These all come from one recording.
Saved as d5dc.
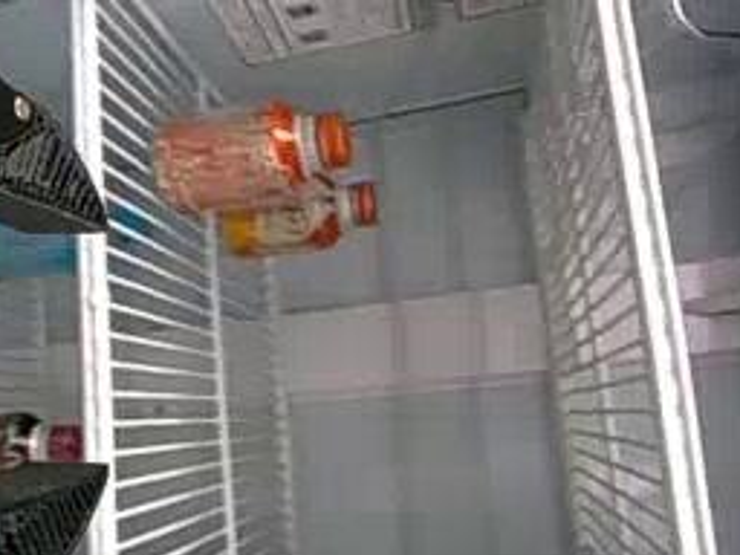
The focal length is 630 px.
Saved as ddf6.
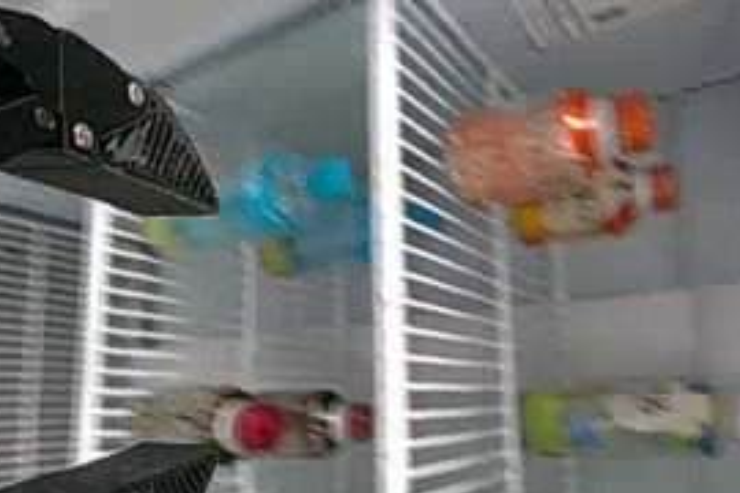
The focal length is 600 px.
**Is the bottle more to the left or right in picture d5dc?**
left

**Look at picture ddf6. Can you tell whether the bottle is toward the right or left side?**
right

